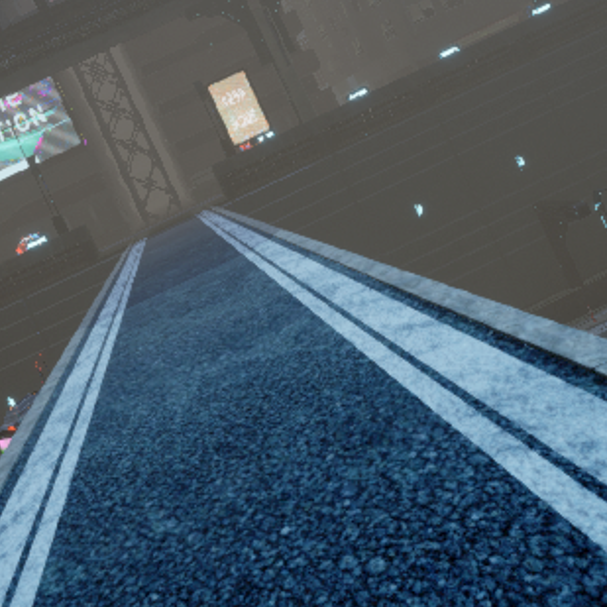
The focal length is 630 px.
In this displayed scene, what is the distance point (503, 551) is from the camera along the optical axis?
312 centimetres

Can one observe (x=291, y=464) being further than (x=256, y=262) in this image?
No

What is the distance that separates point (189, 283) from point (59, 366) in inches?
131

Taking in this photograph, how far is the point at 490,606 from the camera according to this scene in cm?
288

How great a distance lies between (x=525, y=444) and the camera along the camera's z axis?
373cm

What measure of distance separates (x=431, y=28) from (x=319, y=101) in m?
9.24

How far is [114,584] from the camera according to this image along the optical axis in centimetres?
396

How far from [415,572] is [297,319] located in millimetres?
4406

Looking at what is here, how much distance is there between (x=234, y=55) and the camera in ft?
136

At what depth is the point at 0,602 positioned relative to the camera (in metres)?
4.26

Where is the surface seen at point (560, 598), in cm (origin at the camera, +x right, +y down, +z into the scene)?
(91, 104, 280)

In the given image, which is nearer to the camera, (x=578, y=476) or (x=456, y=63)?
(x=578, y=476)

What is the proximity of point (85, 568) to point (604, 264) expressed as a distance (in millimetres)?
38207

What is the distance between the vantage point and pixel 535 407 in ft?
13.2

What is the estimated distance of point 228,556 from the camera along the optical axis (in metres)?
3.80

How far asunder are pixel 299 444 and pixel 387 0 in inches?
1770

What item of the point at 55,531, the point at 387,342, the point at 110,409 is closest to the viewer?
the point at 55,531

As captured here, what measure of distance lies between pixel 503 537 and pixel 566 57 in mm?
37608

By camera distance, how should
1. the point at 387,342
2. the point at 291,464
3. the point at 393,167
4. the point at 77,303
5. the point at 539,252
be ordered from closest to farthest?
the point at 291,464
the point at 387,342
the point at 77,303
the point at 393,167
the point at 539,252

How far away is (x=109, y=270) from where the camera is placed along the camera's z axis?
31.9 meters

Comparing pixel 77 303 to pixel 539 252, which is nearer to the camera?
pixel 77 303

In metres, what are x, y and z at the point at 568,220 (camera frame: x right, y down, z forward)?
(13.08, -4.55, 34.51)

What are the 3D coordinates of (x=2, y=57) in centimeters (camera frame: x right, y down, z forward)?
(-1571, -1275, 2919)
